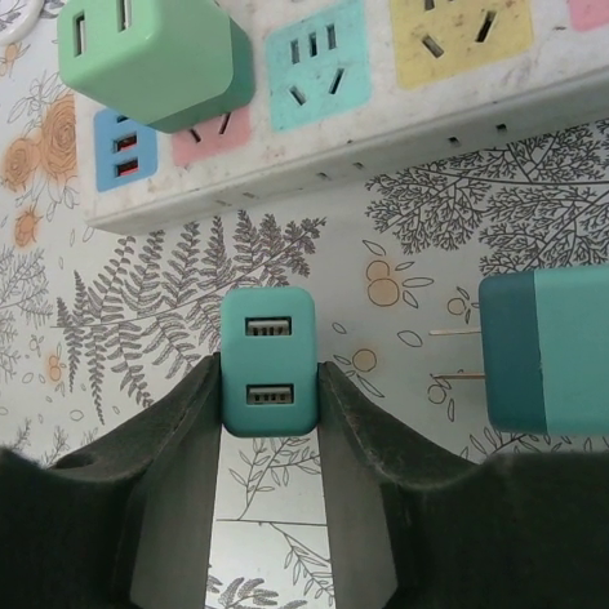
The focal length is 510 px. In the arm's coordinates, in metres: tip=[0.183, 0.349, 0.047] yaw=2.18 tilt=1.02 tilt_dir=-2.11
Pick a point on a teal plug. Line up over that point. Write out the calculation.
Teal plug: pixel (269, 342)
Where the gripper would land: (270, 372)
Offset right in the image ~ 0.009 m
Offset up in the image ~ 0.009 m
Image right, in the arm's axes = (cos(yaw), sin(yaw)) = (cos(2.18), sin(2.18)) = (-0.572, 0.820)
Image up, in the arm's axes = (-sin(yaw), cos(yaw)) = (-0.820, -0.572)
Move = offset right * image right + offset up * image up = 0.009 * (-0.572, 0.820) + 0.009 * (-0.820, -0.572) = (-0.013, 0.002) m
New position = tip + move = (0.183, 0.349) + (-0.013, 0.002) = (0.170, 0.351) m
Length of the move = sqrt((-0.013)**2 + 0.002**2) = 0.013 m
Lined up before moving (within 0.02 m)? 0.013 < 0.02, so yes
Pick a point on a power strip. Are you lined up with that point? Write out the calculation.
Power strip: pixel (441, 103)
Where the gripper would land: (270, 372)
Offset right in the image ~ 0.047 m
Offset up in the image ~ 0.073 m
Image right, in the arm's axes = (cos(yaw), sin(yaw)) = (cos(2.18), sin(2.18)) = (-0.572, 0.820)
Image up, in the arm's axes = (-sin(yaw), cos(yaw)) = (-0.820, -0.572)
Move = offset right * image right + offset up * image up = 0.047 * (-0.572, 0.820) + 0.073 * (-0.820, -0.572) = (-0.087, -0.003) m
New position = tip + move = (0.183, 0.349) + (-0.087, -0.003) = (0.096, 0.346) m
Length of the move = sqrt((-0.087)**2 + (-0.003)**2) = 0.087 m
Lined up (within 0.02 m)? 0.087 >= 0.02, so no
